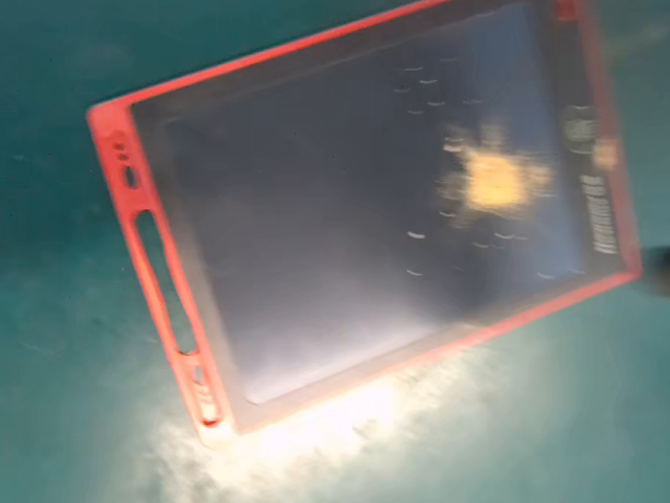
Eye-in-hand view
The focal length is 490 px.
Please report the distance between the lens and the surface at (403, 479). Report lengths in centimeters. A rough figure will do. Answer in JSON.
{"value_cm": 25}
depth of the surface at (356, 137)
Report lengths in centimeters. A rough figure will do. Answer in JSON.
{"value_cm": 22}
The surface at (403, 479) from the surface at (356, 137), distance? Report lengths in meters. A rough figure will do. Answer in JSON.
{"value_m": 0.15}
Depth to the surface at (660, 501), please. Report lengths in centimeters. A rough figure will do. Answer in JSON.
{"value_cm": 29}
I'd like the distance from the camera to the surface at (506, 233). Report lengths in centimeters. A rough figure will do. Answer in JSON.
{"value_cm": 25}
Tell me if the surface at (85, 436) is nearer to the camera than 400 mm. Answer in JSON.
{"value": true}
